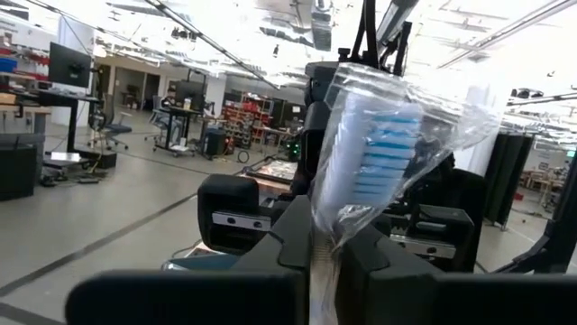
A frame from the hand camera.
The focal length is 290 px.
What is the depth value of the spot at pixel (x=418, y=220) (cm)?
19.7 centimeters
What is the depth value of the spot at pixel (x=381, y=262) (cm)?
6.1 centimeters
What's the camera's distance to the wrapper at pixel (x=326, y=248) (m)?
0.087 meters
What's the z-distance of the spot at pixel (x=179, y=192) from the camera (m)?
3.982 meters
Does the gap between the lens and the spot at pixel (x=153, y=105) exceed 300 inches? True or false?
False
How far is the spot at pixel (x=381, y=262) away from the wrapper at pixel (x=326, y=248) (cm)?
2.7 centimeters
